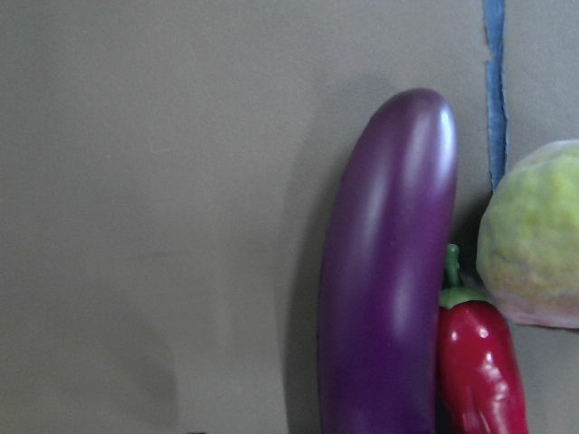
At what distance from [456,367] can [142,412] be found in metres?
0.12

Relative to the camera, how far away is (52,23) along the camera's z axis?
0.15 metres

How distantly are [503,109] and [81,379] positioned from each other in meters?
0.20

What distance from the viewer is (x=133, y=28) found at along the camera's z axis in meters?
0.15

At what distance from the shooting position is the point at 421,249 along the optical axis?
0.448 ft

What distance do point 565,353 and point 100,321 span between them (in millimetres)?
201

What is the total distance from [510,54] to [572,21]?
0.03 m

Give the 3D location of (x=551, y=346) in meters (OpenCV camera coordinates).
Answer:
(0.118, 0.057, 0.189)

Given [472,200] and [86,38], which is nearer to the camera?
[86,38]

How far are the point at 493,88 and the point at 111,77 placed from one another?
6.00 inches

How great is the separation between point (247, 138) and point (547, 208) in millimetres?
106

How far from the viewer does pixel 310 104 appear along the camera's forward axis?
0.17 m

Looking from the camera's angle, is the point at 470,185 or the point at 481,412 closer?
the point at 481,412

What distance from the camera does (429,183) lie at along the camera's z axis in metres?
0.14

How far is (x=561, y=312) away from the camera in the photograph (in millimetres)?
131

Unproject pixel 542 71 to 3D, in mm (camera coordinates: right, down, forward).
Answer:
(108, -63, 179)

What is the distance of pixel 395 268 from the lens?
13.5 cm

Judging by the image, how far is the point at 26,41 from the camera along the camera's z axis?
15.0 centimetres

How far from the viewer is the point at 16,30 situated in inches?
5.87

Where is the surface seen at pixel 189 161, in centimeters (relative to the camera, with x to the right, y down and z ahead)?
(-3.8, -2.2, 16.1)
